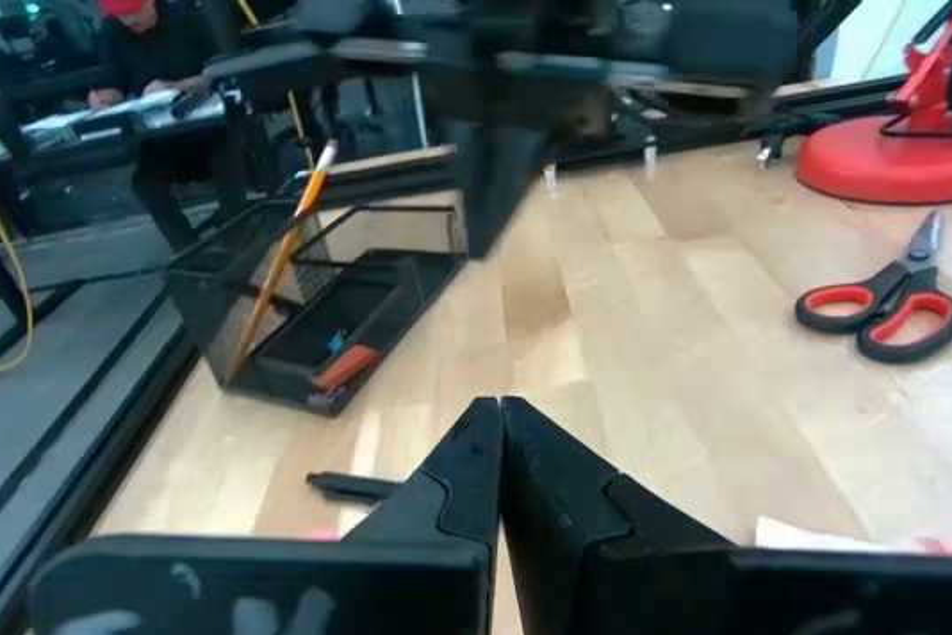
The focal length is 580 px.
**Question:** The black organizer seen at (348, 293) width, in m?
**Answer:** My estimate is 0.172 meters.

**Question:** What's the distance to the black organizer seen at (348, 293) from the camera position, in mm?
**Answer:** I'd estimate 429 millimeters.

